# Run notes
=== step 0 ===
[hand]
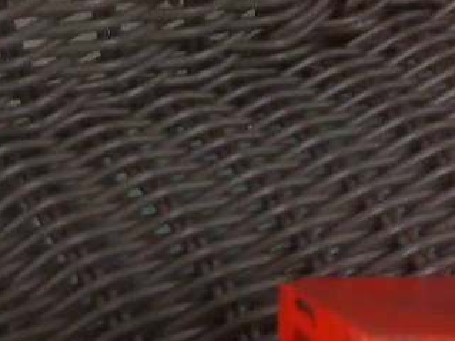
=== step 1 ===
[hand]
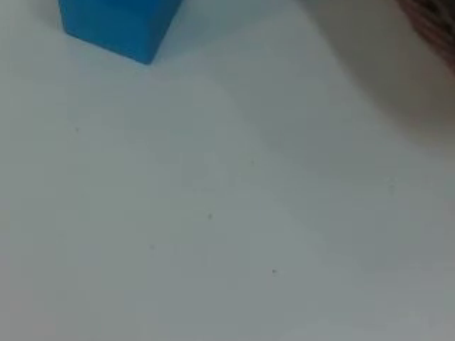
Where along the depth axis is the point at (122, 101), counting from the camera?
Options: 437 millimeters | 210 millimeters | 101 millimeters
437 millimeters
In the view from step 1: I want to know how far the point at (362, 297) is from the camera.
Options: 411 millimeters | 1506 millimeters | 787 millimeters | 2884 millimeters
411 millimeters
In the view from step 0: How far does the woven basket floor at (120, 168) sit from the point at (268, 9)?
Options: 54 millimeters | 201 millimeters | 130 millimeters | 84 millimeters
54 millimeters
